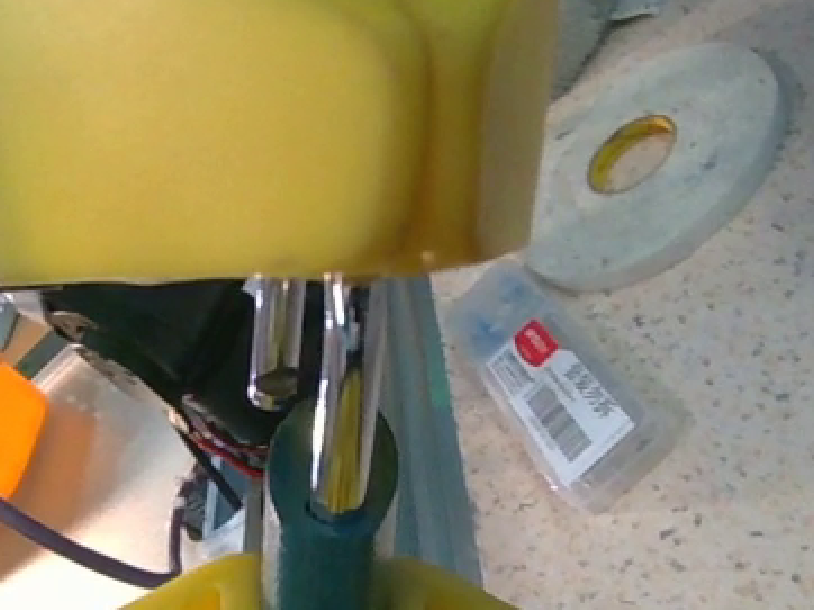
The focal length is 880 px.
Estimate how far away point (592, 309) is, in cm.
34.7
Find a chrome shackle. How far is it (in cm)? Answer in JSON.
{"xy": [349, 370], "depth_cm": 6.9}
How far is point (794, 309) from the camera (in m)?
0.277
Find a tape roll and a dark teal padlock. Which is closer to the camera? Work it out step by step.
Tape roll: at (646, 165), depth ≈ 36.7 cm
Dark teal padlock: at (329, 536), depth ≈ 7.3 cm
Comparison: 7.3 < 36.7
Answer: dark teal padlock
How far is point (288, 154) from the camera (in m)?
0.054
